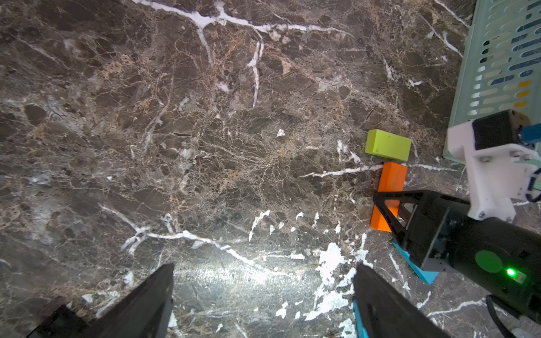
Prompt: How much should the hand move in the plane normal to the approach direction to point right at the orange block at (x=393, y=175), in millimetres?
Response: 176mm to the right / 36mm down

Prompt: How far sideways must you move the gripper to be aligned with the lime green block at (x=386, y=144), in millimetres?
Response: 164mm to the right

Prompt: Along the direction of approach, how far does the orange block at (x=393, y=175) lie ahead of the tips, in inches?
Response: 6.5in

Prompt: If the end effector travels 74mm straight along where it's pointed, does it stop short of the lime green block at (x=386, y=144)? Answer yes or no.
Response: yes

